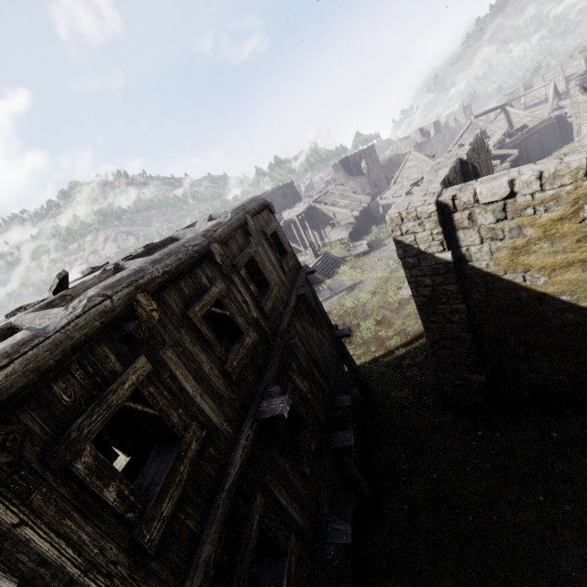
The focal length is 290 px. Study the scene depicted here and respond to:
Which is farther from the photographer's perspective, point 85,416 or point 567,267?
point 567,267

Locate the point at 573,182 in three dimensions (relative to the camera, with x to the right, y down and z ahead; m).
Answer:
(5.52, -2.18, 5.79)

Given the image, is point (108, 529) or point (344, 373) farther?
point (344, 373)

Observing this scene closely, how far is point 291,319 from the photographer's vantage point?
7762mm

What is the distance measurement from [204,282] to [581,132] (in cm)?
2551

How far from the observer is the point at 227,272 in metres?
6.02

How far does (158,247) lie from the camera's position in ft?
24.8

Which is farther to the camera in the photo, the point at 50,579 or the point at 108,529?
the point at 108,529

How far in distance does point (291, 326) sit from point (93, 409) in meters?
5.30

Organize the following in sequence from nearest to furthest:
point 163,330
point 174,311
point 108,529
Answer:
point 108,529 → point 163,330 → point 174,311

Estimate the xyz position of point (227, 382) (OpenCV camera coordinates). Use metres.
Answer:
(-1.10, 1.46, 4.85)

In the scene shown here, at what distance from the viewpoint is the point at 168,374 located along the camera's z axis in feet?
12.7

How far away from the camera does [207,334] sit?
15.8 feet

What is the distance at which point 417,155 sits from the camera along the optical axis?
1188 inches

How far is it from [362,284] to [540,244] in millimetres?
16841

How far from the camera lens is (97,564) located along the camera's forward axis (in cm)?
249

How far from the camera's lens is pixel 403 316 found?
58.6 feet

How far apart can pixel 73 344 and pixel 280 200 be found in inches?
1875

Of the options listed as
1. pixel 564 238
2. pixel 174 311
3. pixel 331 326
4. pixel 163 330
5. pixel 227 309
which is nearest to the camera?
pixel 163 330

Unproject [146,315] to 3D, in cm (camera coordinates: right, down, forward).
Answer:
(-192, 28, 383)

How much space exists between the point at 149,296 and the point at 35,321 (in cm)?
181

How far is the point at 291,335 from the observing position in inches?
273

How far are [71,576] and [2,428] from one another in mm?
1278
